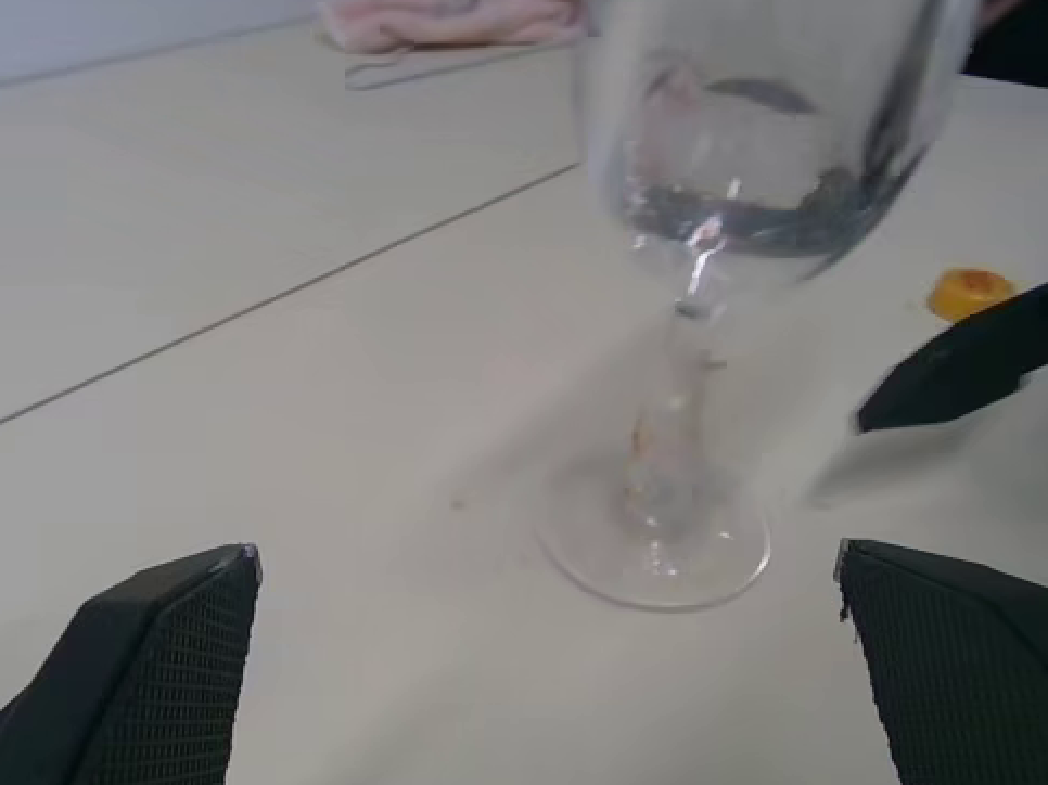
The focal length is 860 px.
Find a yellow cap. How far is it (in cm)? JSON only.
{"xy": [968, 291], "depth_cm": 34.4}
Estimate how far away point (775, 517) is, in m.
0.267
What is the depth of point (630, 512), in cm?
26.9
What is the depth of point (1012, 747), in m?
0.071
